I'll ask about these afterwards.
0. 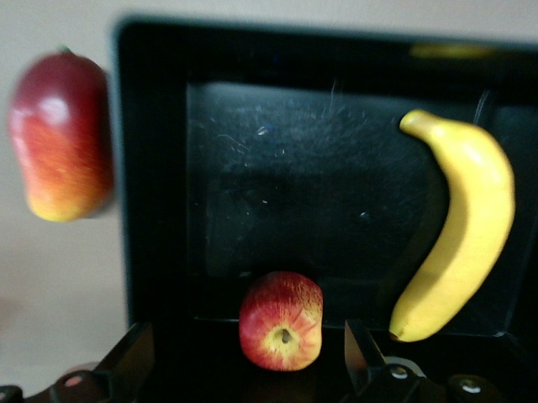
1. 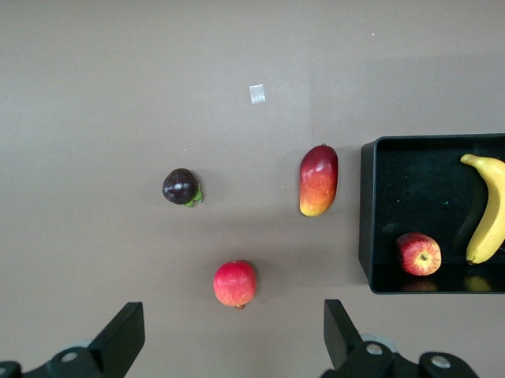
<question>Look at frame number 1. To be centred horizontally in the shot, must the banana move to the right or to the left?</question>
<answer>left</answer>
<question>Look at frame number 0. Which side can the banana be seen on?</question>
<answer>right</answer>
